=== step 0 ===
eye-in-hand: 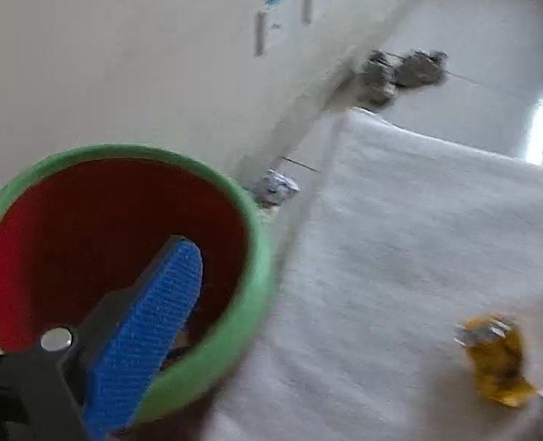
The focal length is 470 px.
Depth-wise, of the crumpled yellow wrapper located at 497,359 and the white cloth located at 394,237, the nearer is the crumpled yellow wrapper.
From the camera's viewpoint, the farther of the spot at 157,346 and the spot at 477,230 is the spot at 477,230.
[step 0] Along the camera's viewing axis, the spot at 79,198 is 41.2 cm out.
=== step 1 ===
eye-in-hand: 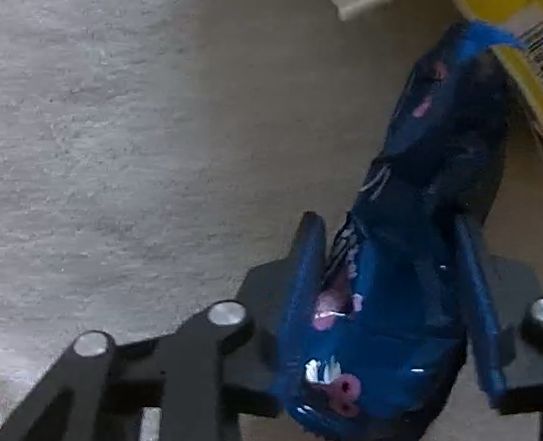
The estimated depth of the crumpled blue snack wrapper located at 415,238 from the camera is 10.4 cm.
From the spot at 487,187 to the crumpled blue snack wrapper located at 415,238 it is 2.4 cm.
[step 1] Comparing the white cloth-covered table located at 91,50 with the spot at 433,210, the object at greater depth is the white cloth-covered table located at 91,50.
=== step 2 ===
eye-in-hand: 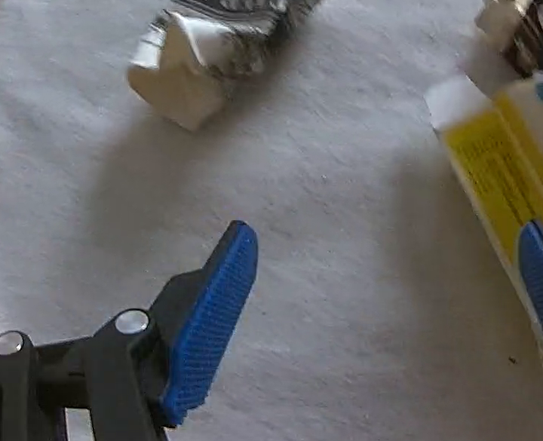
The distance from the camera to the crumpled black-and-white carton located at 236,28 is 16.3 cm.
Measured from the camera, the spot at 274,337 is 18.1 cm away.
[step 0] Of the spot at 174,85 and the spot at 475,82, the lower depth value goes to the spot at 174,85.
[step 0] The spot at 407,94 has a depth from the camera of 123.3 cm.
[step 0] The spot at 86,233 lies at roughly 43.5 cm from the camera.
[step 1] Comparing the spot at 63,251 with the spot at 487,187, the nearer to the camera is the spot at 487,187.
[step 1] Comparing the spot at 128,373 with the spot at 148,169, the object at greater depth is the spot at 148,169.
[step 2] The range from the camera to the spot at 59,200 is 19.4 cm.
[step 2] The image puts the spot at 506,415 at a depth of 16.9 cm.
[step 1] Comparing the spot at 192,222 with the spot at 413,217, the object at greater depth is the spot at 192,222.
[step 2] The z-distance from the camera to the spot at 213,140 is 19.4 cm.
